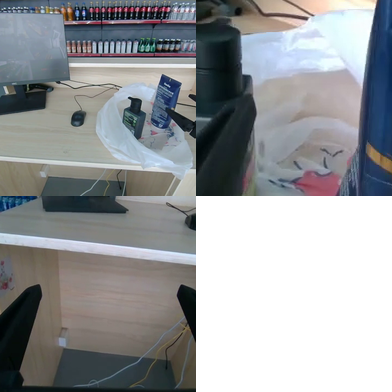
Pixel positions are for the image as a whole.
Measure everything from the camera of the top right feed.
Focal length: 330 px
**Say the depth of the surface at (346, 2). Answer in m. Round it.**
0.54 m

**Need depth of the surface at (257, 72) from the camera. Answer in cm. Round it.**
31 cm

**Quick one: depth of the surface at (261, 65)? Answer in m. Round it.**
0.31 m

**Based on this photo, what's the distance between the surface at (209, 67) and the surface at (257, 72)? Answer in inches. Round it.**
5 in

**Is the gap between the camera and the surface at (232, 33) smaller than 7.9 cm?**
no

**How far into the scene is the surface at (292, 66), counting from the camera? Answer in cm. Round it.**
31 cm

